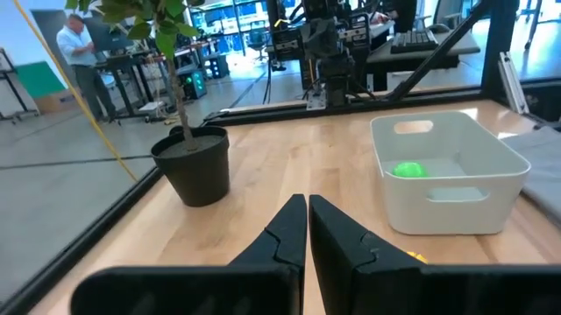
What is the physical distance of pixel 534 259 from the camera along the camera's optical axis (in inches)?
10.61

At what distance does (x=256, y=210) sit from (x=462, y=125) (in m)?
0.326

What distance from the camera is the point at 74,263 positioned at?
366mm

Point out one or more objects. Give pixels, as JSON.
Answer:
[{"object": "person", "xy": [83, 52]}]

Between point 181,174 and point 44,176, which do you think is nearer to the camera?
point 181,174

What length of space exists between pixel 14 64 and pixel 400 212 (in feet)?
21.800

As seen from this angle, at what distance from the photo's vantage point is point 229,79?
5052 millimetres

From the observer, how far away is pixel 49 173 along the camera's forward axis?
2.963 metres

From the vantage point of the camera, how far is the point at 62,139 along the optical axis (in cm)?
400.4

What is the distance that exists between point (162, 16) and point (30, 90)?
20.826 ft

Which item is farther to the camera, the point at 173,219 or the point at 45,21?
the point at 45,21

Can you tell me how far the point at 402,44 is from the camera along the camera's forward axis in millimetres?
1003

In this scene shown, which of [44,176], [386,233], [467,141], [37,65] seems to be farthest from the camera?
[37,65]

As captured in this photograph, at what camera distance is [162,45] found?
35.6 cm

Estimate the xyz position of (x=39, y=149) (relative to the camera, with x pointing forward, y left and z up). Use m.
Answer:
(3.790, 3.293, 0.150)

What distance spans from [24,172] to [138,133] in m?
1.239

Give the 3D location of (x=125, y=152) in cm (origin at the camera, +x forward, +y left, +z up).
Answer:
(305.9, 170.2, 8.3)

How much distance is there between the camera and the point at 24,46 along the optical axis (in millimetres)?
4761
